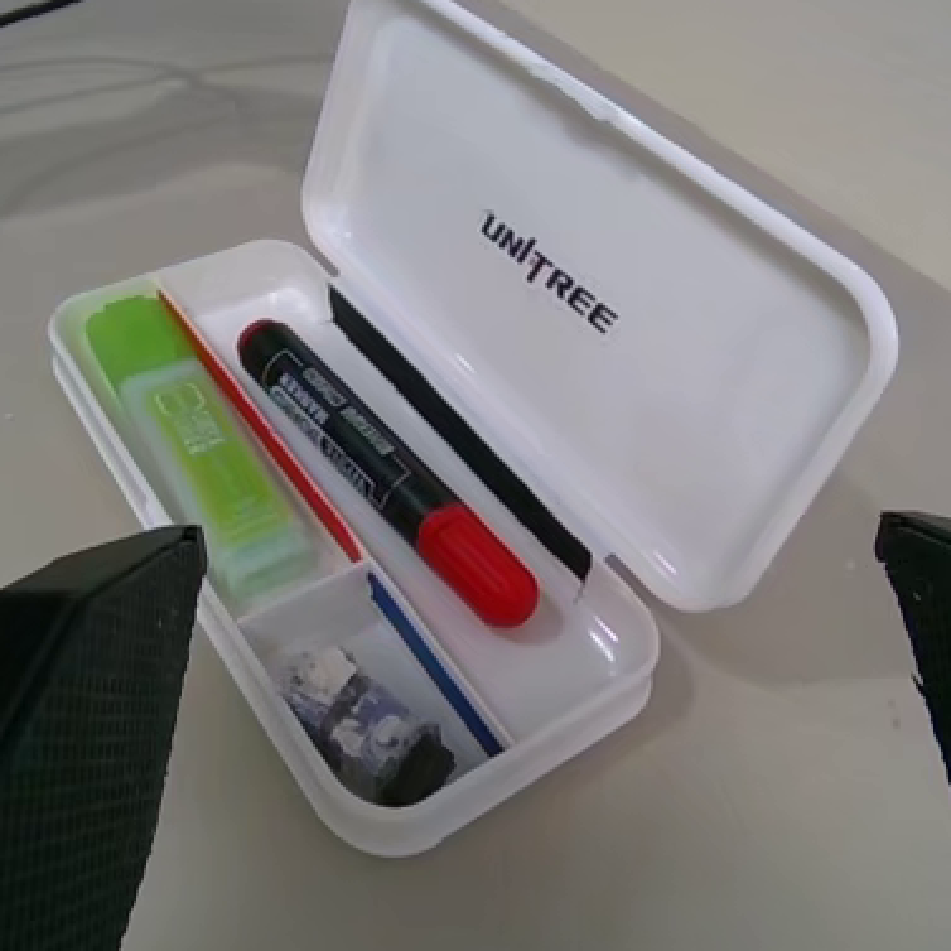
The distance separating the red marker near [346, 432] and the white hard-plastic pencil case near [634, 364] is roughly three inches.
Measured from the camera, the white hard-plastic pencil case near [634, 364] is nine inches away.
From the lens, the red marker near [346, 432] is about ten inches away.
